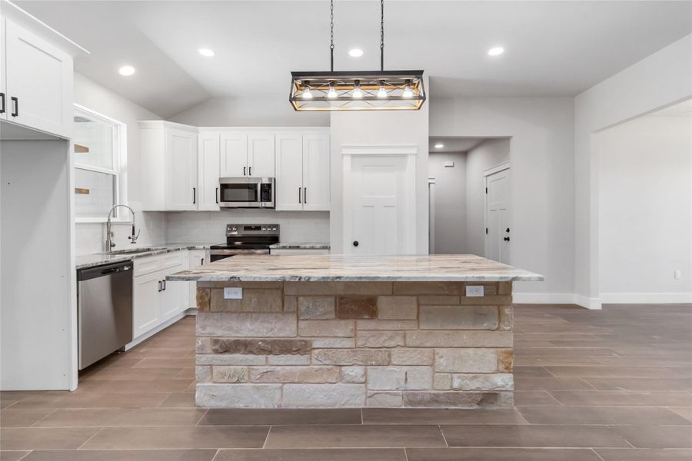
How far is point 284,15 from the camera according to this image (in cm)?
333

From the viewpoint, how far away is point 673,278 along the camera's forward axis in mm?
5457

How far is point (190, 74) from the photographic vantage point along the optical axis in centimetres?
462

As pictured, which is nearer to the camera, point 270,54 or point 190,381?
point 190,381

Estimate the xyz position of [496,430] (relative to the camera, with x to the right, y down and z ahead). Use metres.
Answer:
(0.80, 1.07, 2.14)

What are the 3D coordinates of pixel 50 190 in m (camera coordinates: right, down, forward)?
(-1.94, -0.26, 2.63)

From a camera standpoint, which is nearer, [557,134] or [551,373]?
[551,373]

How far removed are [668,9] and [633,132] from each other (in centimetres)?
264

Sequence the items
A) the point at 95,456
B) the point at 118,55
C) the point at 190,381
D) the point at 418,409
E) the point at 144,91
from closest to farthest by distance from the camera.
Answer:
the point at 95,456 < the point at 418,409 < the point at 190,381 < the point at 118,55 < the point at 144,91

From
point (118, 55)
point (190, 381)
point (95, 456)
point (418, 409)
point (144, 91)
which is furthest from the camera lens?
point (144, 91)

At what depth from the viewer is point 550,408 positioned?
2400 mm

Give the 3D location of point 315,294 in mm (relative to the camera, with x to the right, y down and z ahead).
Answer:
(-182, 384, 2398)

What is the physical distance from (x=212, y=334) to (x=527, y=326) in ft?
10.9

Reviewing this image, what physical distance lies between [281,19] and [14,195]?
238 centimetres

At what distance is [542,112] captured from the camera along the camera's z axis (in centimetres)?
544

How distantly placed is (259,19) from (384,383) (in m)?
3.04

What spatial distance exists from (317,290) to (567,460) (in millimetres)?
1493

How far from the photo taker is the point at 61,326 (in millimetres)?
2676

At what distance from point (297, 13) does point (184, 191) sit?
2.73m

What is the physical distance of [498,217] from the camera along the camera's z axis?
20.7ft

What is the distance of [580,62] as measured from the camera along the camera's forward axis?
4.30 metres

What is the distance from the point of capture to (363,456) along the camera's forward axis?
191cm

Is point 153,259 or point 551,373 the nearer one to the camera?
point 551,373
